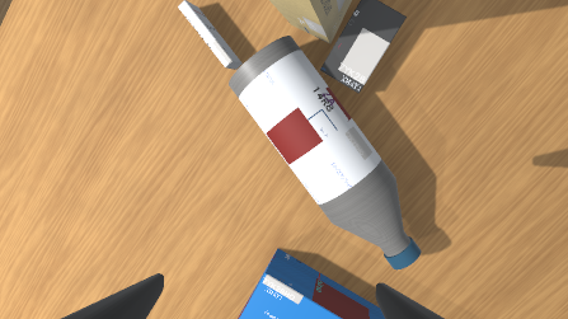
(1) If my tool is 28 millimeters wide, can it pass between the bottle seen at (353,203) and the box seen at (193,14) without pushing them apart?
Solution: no
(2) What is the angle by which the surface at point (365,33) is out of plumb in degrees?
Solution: 90
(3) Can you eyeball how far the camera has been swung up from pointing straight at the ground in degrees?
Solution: 15
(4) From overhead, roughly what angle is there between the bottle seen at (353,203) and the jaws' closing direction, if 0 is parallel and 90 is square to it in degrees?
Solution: 49
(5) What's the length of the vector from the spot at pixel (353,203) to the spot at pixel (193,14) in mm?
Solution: 220
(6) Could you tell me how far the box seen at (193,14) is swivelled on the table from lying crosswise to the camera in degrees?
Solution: 51
